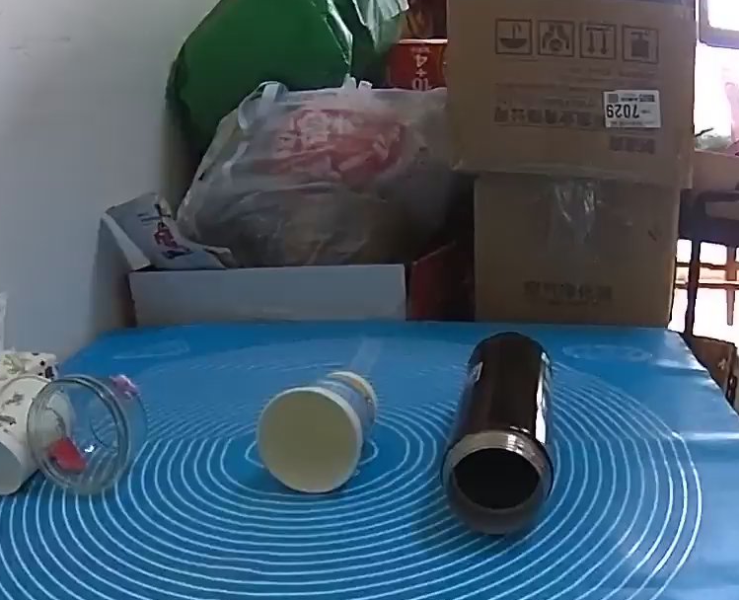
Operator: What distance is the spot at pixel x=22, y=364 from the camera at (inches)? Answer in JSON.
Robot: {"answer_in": 24.0}
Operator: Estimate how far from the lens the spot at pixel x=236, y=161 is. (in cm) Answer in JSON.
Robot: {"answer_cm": 97.0}
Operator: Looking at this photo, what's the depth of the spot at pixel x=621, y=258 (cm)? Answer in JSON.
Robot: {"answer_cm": 83.8}
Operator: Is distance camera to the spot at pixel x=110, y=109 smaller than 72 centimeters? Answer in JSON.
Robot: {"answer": false}
